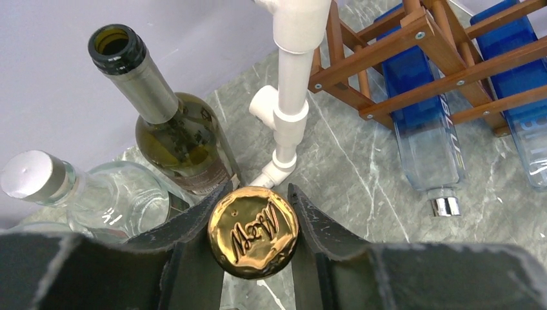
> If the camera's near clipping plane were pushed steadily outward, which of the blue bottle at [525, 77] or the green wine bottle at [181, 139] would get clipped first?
the green wine bottle
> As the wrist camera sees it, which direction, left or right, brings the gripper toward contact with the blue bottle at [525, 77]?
right
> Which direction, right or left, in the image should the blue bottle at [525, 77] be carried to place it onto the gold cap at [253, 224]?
left
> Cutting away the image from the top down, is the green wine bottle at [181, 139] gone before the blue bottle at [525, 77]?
no
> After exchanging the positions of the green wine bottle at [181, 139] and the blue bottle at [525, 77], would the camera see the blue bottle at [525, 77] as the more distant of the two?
no
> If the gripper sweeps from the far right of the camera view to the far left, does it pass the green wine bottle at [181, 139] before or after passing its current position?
after
